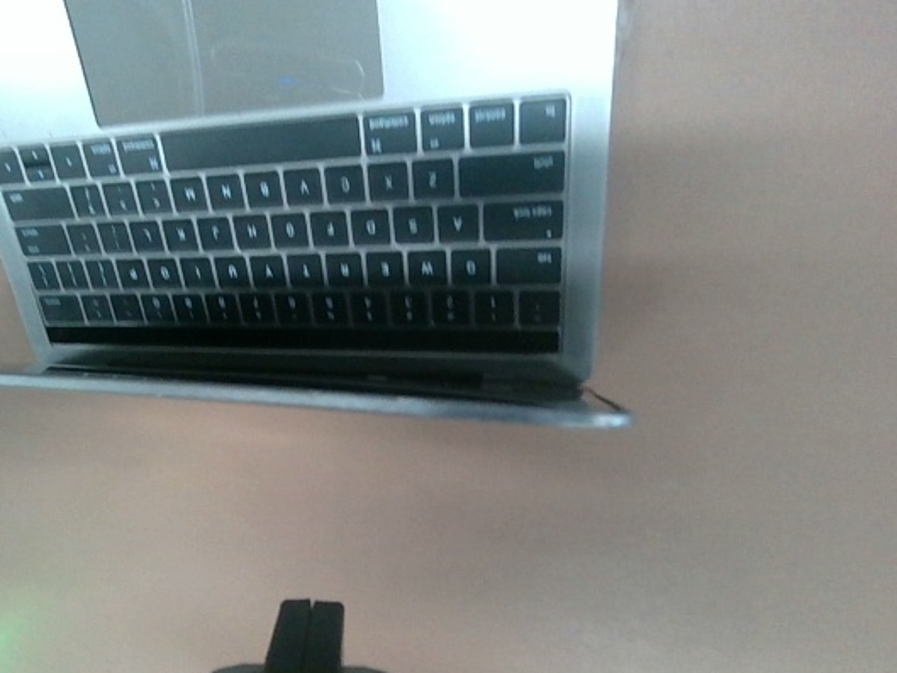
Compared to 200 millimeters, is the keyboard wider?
no
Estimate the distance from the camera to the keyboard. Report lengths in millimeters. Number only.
281
